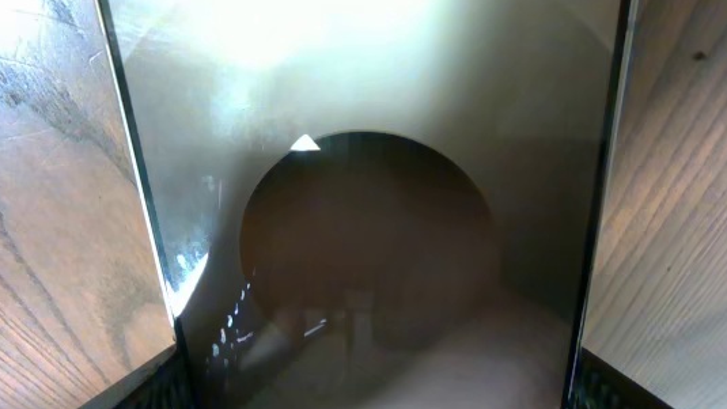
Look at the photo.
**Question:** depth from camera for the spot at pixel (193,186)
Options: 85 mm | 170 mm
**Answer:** 85 mm

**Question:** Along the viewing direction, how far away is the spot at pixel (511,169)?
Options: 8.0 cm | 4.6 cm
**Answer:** 8.0 cm

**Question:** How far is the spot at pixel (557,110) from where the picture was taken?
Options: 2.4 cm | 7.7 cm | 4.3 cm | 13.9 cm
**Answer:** 7.7 cm

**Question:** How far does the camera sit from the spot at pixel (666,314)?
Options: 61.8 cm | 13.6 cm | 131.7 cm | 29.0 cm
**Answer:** 29.0 cm

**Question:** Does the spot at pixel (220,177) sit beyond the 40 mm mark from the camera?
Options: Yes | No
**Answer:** Yes

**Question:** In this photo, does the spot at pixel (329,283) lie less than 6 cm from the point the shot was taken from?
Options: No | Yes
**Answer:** No

